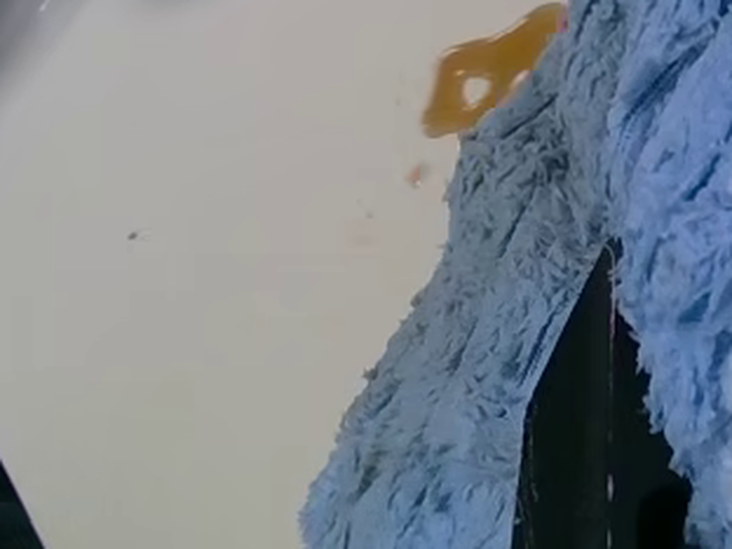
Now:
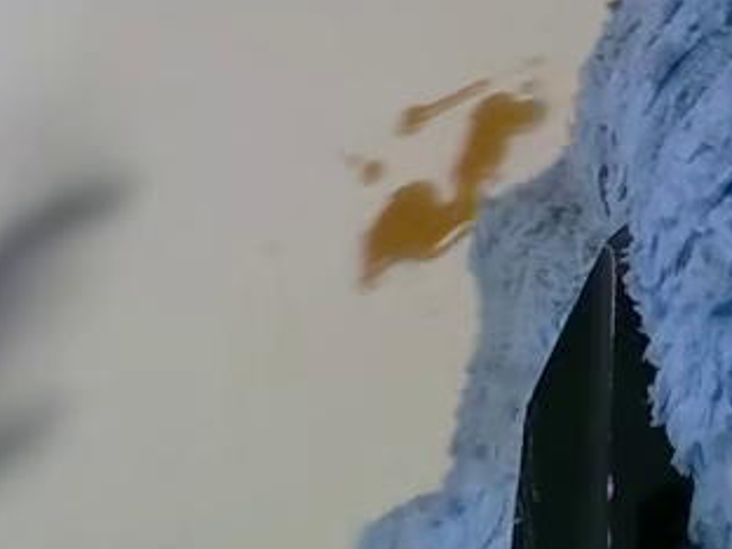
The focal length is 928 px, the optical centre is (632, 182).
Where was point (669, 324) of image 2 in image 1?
moved
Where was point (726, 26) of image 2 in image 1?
moved
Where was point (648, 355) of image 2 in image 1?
on the gripper
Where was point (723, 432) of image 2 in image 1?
moved
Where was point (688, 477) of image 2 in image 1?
on the gripper
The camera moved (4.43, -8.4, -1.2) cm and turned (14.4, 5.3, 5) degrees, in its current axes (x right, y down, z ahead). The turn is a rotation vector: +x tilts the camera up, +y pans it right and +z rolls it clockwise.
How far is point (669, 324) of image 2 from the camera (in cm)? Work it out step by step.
Same point in image 1: it moved, so can't triangulate
Depth by eye: about 8.4 cm
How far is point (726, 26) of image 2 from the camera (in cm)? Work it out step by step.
Same point in image 1: it moved, so can't triangulate
Depth by eye: about 10.1 cm
